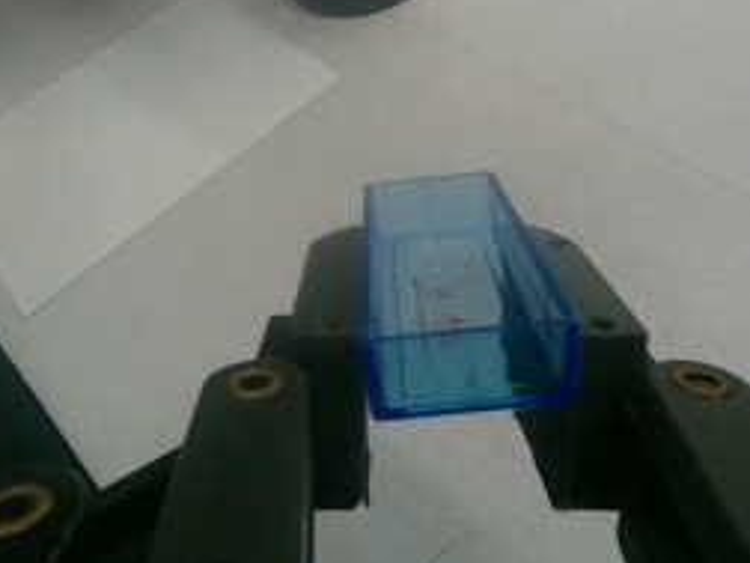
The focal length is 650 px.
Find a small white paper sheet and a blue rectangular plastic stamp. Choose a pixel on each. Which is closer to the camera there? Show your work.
Small white paper sheet: at (84, 162), depth ≈ 26.1 cm
Blue rectangular plastic stamp: at (444, 344), depth ≈ 7.7 cm
Comparison: 7.7 < 26.1
Answer: blue rectangular plastic stamp
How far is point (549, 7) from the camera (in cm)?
26.4
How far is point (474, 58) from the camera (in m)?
0.256
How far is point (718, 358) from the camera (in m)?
0.176
